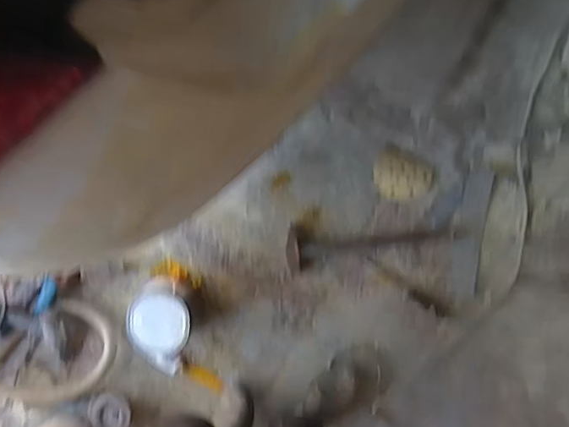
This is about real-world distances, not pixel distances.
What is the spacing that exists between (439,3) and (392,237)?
0.56 metres

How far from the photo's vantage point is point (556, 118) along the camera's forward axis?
3.971 feet

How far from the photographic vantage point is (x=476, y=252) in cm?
119.8

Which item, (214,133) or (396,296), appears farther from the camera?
(396,296)

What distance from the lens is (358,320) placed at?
1.21 metres

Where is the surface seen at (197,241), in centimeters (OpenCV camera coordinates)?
(-21.7, 6.9, 121.7)

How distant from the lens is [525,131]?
1214mm

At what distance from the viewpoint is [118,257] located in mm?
1202

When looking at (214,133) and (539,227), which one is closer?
(214,133)

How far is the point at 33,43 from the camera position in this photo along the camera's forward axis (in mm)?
447

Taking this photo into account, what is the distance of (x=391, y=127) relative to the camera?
120.3 centimetres

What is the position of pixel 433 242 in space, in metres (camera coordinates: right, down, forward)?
(0.361, 0.070, 1.196)

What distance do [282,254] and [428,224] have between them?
36.1cm

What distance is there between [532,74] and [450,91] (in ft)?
0.67

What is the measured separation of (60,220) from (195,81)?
0.19 m

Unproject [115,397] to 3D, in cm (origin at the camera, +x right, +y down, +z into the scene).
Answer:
(-40.8, 44.5, 117.4)

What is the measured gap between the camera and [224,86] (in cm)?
48.3

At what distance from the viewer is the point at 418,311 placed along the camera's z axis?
1199 millimetres

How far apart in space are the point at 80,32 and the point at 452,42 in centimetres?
99.0

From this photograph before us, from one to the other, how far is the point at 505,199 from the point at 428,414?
558 millimetres
